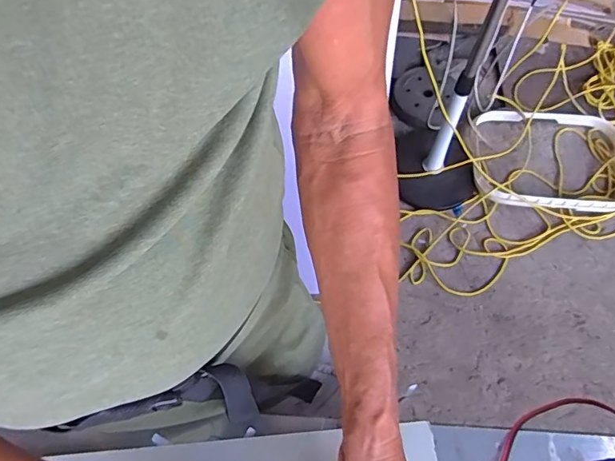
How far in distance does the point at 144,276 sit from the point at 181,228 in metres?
0.03

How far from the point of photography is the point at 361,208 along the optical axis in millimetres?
339

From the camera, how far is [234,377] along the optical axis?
1.145ft

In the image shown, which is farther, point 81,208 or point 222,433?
point 222,433

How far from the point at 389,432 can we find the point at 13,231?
252 mm

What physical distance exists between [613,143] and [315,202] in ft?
4.82

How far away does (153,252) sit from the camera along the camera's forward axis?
260 mm

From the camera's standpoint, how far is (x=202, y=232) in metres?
0.27

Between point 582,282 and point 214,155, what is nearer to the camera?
point 214,155

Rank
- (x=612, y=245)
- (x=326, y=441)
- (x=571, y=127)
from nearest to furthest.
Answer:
1. (x=326, y=441)
2. (x=612, y=245)
3. (x=571, y=127)

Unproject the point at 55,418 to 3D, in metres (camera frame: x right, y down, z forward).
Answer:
(-0.148, 0.110, 0.282)

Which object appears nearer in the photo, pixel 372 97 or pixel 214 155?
pixel 214 155

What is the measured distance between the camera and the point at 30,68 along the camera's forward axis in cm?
16.8

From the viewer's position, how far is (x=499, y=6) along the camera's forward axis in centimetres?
98.3

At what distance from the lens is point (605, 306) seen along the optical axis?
1.29m

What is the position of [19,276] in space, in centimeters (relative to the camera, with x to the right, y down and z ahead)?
(-13.9, 2.3, 23.6)

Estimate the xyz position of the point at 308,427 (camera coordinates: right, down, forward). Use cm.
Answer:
(0.0, 17.7, 43.2)

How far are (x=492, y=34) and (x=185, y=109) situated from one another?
39.96 inches

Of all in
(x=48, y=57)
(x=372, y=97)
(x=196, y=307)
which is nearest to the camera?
(x=48, y=57)

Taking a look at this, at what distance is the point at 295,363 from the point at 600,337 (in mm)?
1093

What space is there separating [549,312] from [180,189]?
4.165ft

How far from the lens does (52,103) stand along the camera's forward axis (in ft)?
0.60

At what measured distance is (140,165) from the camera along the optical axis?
23.6 cm
